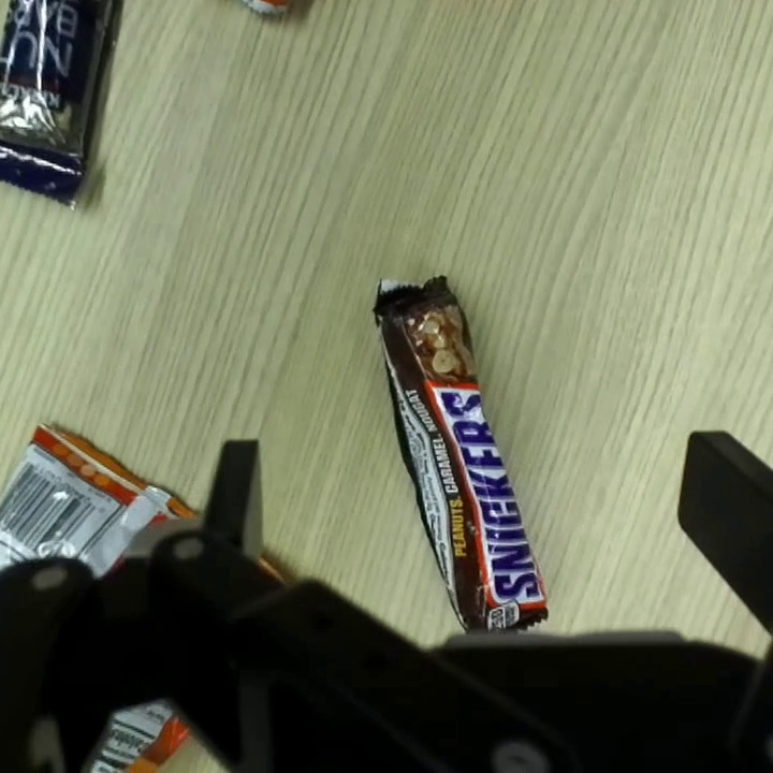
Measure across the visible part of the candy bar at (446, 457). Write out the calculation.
Physical size ≈ 3.3 cm
Endpoints: (406, 469), (496, 443)
Size in pixels = √((496 - 406)² + (469 - 443)²) = 94 px
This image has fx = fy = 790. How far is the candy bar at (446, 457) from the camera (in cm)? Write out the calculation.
Distance = focal length · physical size / size in pixels = 790 · 3.3 / 94 = 27.7 cm
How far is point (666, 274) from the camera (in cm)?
28.1
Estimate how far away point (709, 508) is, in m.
0.149
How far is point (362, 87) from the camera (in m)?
0.293
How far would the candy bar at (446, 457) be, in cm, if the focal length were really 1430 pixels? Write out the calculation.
Distance = focal length · physical size / size in pixels = 1430 · 3.3 / 94 = 50.2 cm
